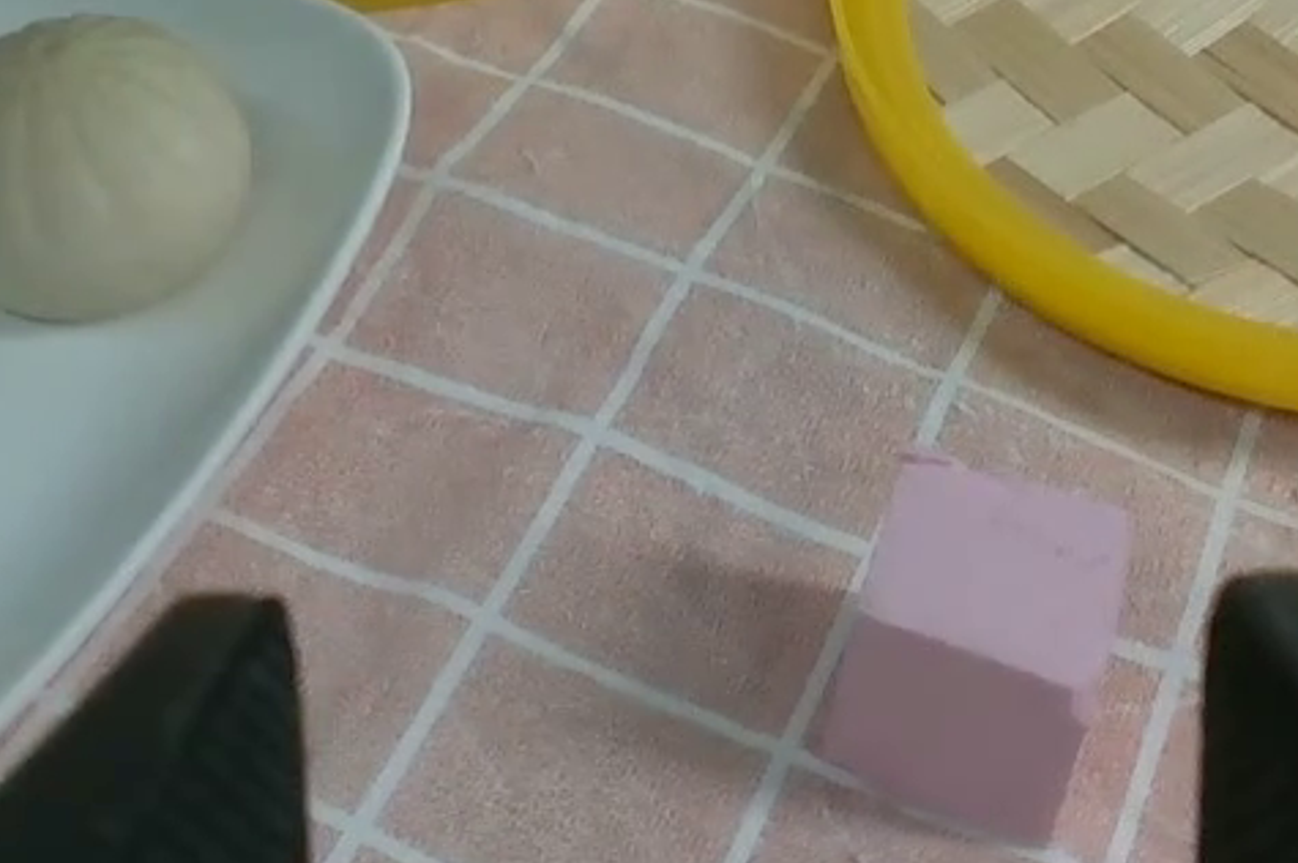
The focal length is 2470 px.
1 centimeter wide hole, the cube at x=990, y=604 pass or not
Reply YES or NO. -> NO
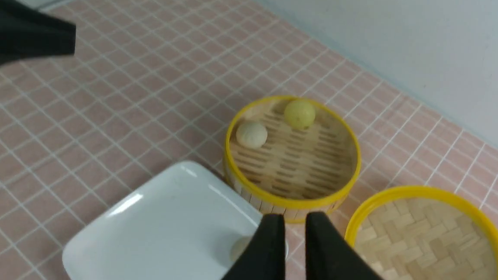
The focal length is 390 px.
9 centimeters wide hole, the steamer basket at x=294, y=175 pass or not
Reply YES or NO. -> NO
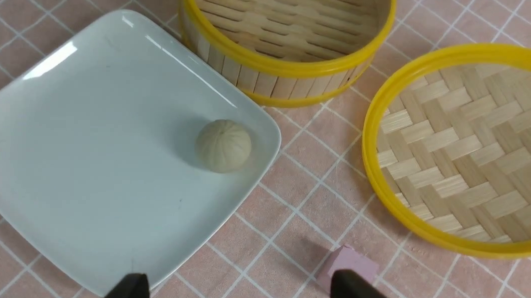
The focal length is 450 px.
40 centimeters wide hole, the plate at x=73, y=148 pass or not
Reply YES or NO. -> YES
